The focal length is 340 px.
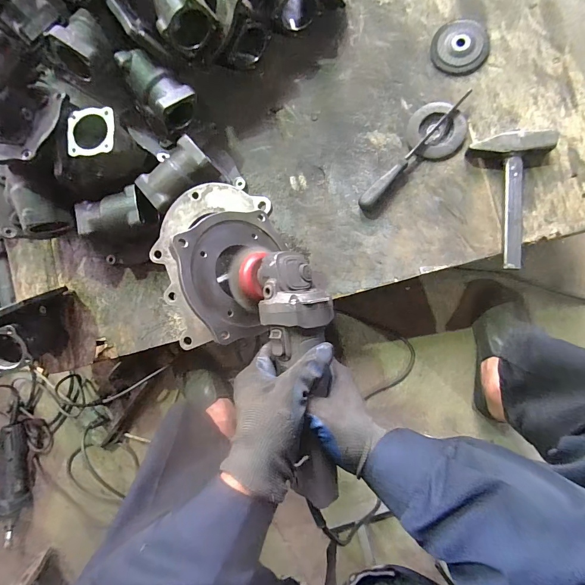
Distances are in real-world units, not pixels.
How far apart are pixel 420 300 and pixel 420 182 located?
0.252m

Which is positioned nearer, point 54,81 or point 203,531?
point 203,531

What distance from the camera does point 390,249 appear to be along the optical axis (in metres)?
0.613

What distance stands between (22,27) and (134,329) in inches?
20.93

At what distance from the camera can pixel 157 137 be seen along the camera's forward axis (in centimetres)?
63.8

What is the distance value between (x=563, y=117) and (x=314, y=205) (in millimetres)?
452

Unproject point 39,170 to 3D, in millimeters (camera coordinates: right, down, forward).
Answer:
(-411, -198, 547)

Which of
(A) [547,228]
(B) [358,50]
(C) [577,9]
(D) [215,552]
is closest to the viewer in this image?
(D) [215,552]

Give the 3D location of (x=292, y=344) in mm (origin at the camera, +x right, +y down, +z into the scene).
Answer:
(0, 54, 355)

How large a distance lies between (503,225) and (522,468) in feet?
1.354

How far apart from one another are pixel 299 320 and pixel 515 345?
37.0 cm

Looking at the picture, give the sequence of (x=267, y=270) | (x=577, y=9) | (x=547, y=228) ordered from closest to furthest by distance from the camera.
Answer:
(x=267, y=270) → (x=547, y=228) → (x=577, y=9)

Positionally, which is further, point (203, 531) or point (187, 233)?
point (187, 233)

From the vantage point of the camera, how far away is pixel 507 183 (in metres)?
0.567

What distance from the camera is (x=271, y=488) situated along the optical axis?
0.946 feet

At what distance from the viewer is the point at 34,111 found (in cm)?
54.8

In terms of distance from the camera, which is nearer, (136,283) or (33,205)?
(33,205)

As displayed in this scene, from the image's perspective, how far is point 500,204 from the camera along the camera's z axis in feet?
1.885

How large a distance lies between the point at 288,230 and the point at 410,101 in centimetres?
32.8

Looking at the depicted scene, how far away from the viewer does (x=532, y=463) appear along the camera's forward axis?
29.7 centimetres

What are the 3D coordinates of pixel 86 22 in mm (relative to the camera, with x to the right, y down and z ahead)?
(-327, -427, 534)

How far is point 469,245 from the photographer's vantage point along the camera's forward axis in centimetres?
58.8

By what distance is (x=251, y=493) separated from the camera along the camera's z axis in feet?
0.913
